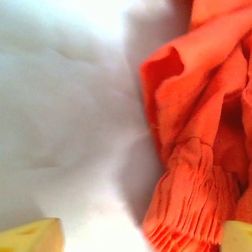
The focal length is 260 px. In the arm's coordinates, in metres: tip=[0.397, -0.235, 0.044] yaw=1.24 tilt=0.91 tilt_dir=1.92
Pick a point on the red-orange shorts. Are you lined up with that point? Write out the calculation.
Red-orange shorts: pixel (251, 107)
Where the gripper would land if lowered straight down: (97, 219)
Error right in the picture ≈ 0.059 m
Error up in the picture ≈ 0.051 m
Picture right, in the arm's axes = (cos(yaw), sin(yaw)) = (cos(1.24), sin(1.24)) = (0.325, 0.946)
Picture up, in the arm's axes = (-sin(yaw), cos(yaw)) = (-0.946, 0.325)
Move = error right × picture right + error up × picture up = 0.059 × (0.325, 0.946) + 0.051 × (-0.946, 0.325) = (-0.029, 0.072) m
Target = tip + move = (0.397, -0.235) + (-0.029, 0.072) = (0.368, -0.163) m
Distance to move = √((-0.029)² + 0.072²) = 0.078 m
Lined up (within 0.02 m)? 0.078 ≥ 0.02, so no
